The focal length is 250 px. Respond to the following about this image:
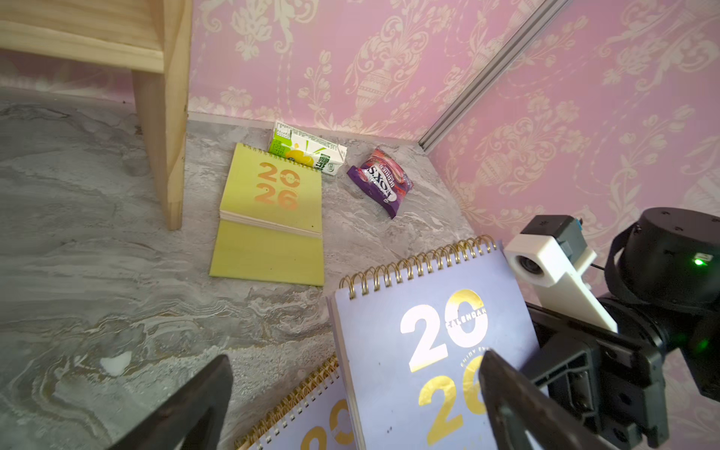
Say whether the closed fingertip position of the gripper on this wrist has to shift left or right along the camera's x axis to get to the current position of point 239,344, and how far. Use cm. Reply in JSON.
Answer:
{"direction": "left", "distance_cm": 13.4}

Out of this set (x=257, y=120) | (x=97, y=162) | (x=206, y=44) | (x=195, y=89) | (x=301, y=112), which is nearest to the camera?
(x=97, y=162)

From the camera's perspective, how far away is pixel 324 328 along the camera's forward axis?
0.347m

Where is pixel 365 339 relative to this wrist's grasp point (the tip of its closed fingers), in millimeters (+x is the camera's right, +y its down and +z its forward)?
(5, 17, 58)

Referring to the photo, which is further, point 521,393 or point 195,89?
point 195,89

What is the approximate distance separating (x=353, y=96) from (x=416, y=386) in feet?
1.782

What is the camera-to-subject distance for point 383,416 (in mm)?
153

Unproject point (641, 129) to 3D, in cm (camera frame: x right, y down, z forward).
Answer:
(57.2, -17.2, 50.5)

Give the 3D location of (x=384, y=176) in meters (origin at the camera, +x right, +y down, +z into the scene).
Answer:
(0.057, -0.089, 0.537)

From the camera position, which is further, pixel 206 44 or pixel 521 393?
pixel 206 44

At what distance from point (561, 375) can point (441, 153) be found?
742mm

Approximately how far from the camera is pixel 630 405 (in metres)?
0.170

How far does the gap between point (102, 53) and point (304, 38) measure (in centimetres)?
33.9

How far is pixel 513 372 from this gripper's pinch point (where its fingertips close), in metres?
0.052

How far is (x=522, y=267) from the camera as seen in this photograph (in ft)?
0.647

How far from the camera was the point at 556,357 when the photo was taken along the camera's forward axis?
0.178m

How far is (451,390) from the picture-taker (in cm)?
16.8

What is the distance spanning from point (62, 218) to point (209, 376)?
0.321 m

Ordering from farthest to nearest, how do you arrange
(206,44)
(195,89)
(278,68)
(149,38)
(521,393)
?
1. (278,68)
2. (195,89)
3. (206,44)
4. (149,38)
5. (521,393)

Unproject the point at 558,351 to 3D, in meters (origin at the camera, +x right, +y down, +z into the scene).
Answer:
(0.145, 0.088, 0.181)

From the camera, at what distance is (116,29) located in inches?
5.94

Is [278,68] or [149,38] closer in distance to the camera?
[149,38]

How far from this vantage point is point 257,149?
1.406 feet

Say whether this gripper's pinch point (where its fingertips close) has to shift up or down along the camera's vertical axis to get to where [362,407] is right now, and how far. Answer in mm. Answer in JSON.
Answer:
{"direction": "down", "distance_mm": 54}

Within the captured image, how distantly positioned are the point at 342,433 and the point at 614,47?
0.815 meters

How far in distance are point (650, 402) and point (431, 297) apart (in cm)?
15.2

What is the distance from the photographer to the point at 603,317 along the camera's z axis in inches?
7.15
